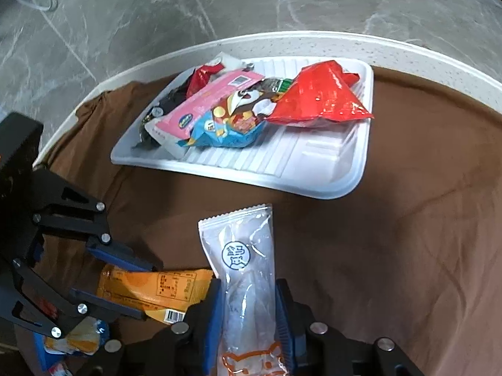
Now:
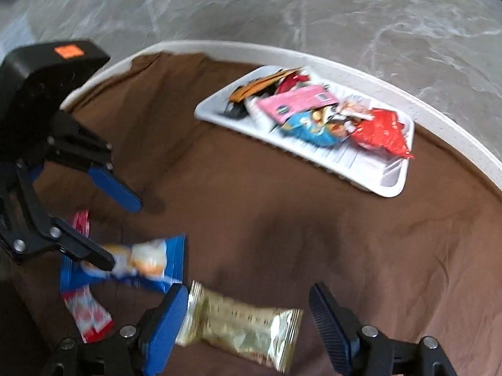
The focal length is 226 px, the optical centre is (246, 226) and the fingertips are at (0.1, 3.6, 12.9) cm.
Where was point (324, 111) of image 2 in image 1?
[229, 101]
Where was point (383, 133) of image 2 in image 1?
[315, 98]
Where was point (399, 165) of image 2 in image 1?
[354, 135]
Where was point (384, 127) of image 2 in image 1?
[316, 90]
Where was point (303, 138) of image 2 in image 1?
[218, 146]
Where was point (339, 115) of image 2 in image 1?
[246, 98]
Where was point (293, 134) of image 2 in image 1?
[208, 145]
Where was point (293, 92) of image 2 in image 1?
[200, 93]
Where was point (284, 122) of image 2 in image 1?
[190, 135]
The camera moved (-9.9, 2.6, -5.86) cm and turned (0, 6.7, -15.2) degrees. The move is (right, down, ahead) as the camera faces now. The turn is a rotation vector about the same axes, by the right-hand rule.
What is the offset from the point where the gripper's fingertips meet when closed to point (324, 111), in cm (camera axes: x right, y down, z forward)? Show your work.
Match in image 1: (229, 101)
Lens distortion: too large to triangulate
Depth by eye ≈ 23.4 cm
Right of the camera ≈ 9.4 cm
Down from the camera ≈ -13.9 cm
From the fingertips = (right, down, depth) − fingertips = (9.4, -13.9, 23.4) − (0.1, 3.6, 12.9) = (9.3, -17.5, 10.5) cm
If I closed now, would that point be between the fingertips? no
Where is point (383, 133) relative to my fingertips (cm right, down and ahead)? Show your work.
Match in image 1: (315, 98)
Lens distortion: too large to triangulate
Depth by eye ≈ 21.1 cm
Right of the camera ≈ 15.9 cm
Down from the camera ≈ -10.9 cm
From the fingertips = (right, down, depth) − fingertips = (15.9, -10.9, 21.1) − (0.1, 3.6, 12.9) = (15.8, -14.5, 8.2) cm
If I closed now, would that point be between the fingertips? no
